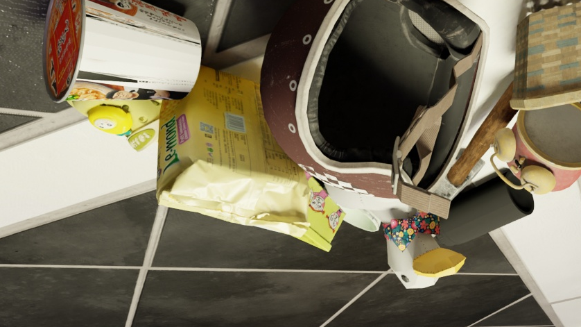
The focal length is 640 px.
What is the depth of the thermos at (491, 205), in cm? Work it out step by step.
Opposite edges: (436, 238), (532, 194)
Physical size across the view ≈ 19.5 cm
Size in the image = √((532 - 436)² + (238 - 194)²) = 106 px
Distance from the camera = focal length × physical size / size in the image = 640 × 19.5 / 106 = 117.7 cm
